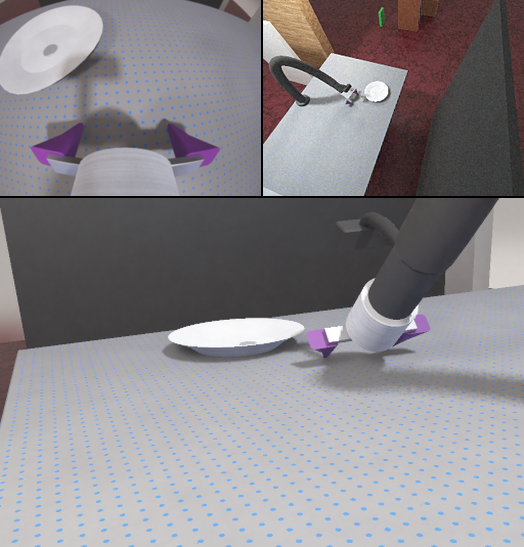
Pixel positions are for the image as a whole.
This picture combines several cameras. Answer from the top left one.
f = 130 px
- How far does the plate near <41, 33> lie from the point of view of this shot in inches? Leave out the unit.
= 6
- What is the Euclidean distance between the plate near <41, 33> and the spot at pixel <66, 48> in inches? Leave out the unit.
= 3
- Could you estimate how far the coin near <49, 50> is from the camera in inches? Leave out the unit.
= 6
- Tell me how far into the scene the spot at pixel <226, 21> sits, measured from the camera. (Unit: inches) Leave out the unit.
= 9
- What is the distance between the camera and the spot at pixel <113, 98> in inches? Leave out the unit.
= 5
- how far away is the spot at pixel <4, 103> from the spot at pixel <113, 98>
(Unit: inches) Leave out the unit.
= 6
